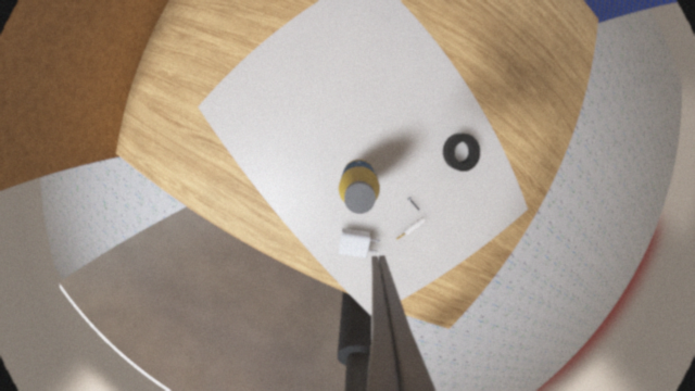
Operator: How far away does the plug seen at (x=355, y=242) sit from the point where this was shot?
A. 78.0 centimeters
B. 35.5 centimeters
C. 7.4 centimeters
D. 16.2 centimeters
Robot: B
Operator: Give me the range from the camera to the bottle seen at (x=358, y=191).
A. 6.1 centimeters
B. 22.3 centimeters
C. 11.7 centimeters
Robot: B
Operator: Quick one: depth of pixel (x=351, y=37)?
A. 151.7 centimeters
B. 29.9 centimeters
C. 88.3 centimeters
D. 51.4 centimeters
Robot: B
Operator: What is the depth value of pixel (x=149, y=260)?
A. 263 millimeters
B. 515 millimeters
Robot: B
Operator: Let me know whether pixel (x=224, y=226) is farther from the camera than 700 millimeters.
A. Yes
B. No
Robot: B
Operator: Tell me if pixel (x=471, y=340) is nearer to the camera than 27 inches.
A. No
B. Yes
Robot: A
